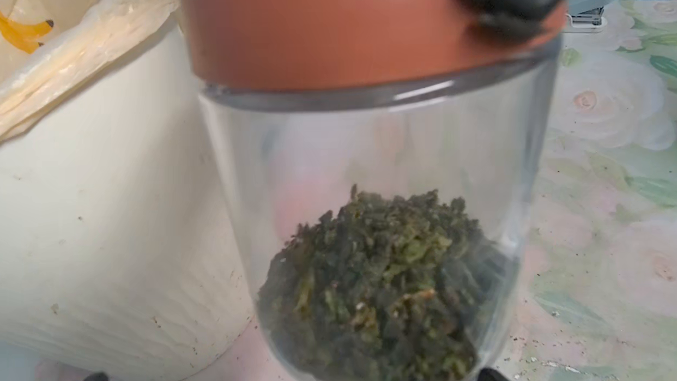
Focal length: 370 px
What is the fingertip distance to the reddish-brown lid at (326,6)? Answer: 8.3 centimeters
